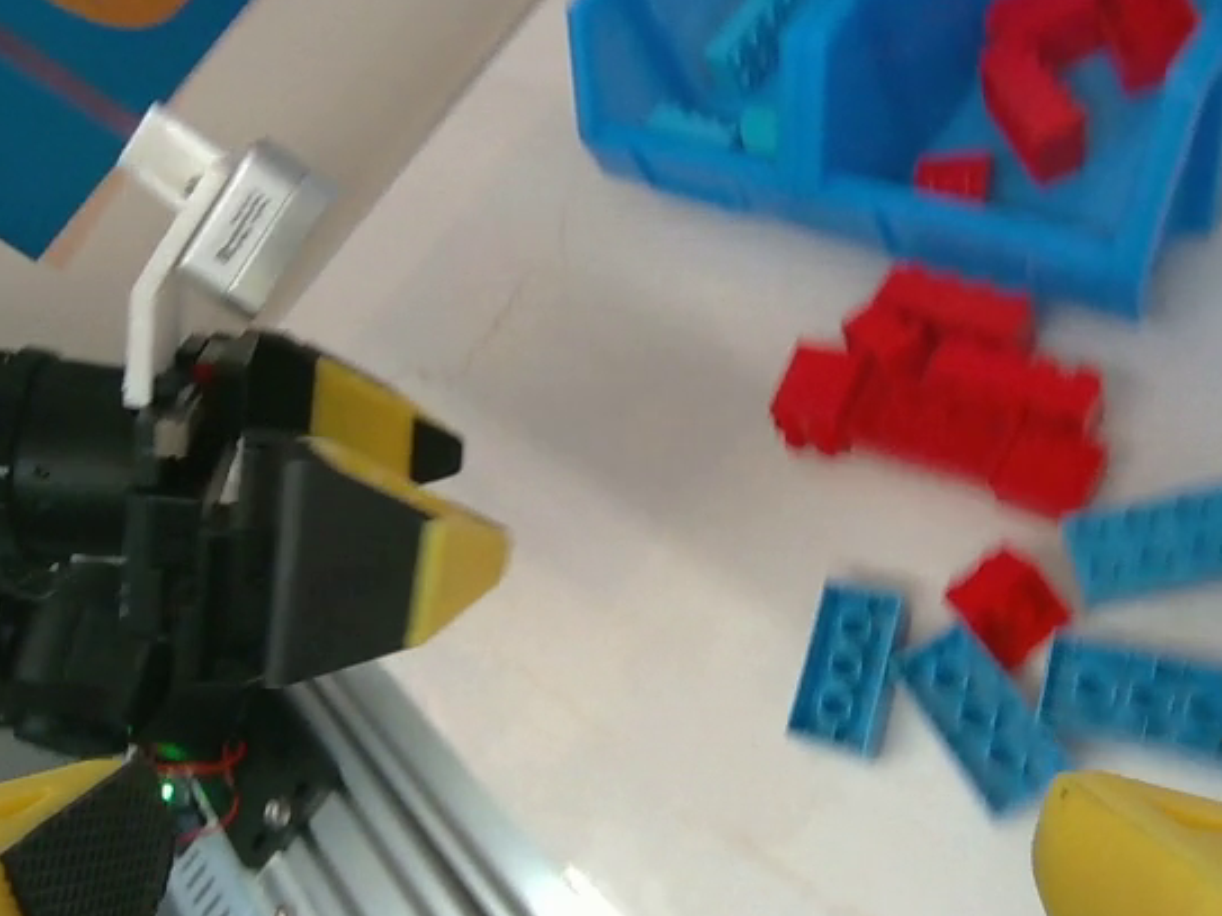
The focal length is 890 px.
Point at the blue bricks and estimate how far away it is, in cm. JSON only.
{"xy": [849, 667], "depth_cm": 34.3}
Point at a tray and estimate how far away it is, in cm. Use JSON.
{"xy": [1130, 246], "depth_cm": 31.3}
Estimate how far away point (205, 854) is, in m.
0.488
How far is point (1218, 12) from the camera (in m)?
0.282
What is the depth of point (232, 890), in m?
0.469
